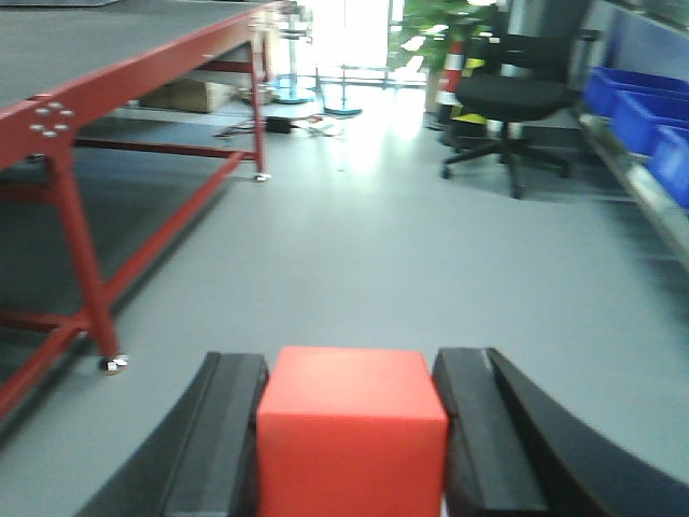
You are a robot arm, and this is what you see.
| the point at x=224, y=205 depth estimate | 7.9 feet |
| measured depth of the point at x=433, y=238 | 7.0 feet |
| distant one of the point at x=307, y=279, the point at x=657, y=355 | the point at x=307, y=279 |
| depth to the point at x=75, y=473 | 4.0 feet |
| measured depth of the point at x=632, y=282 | 6.1 feet |
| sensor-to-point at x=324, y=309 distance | 5.7 feet |
